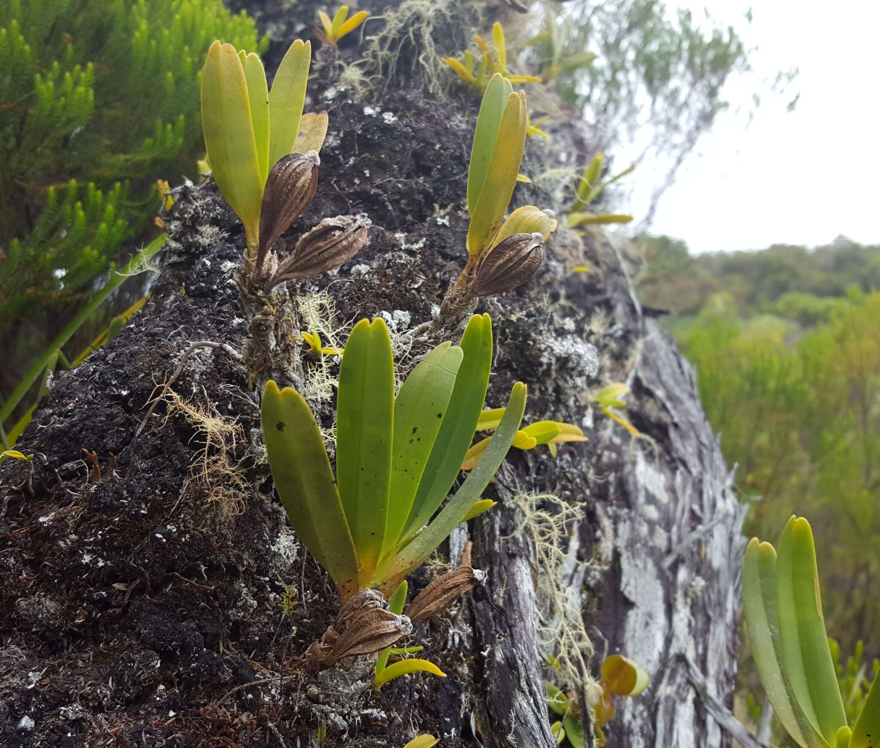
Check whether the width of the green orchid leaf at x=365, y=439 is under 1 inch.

yes

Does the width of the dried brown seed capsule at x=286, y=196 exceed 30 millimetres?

no

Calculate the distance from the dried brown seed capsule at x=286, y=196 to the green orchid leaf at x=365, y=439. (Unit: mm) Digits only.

69

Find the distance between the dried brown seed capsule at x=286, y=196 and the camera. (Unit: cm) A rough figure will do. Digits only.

18

